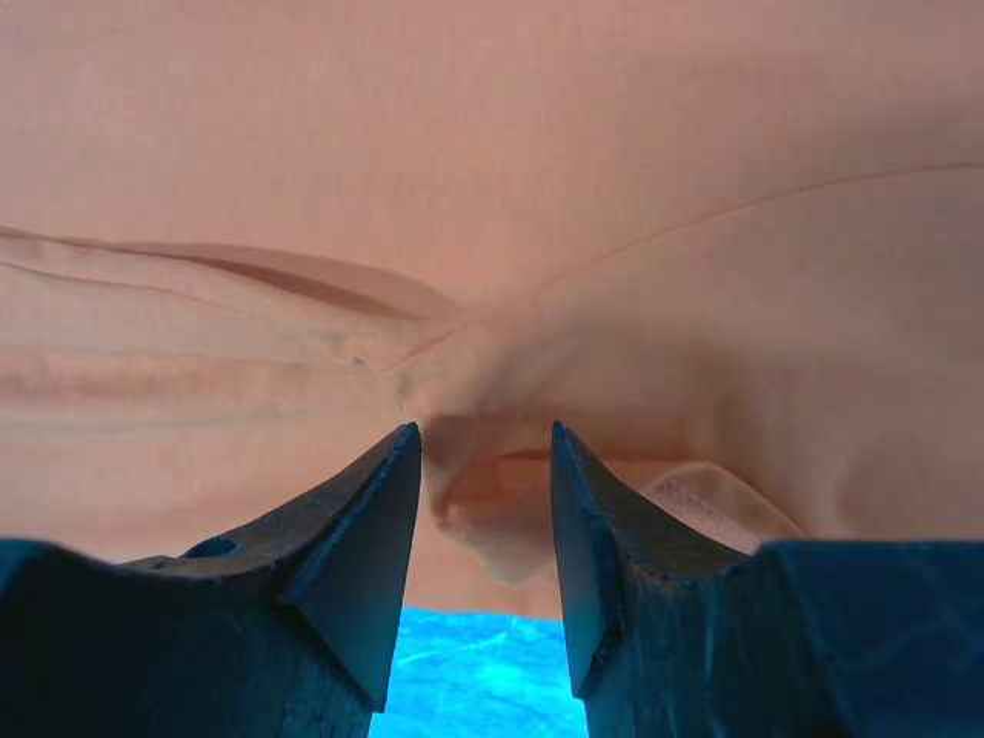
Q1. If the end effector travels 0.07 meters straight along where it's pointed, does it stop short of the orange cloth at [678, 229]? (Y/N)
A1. N

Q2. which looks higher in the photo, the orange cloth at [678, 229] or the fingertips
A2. the orange cloth at [678, 229]

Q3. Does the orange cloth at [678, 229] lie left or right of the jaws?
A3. right

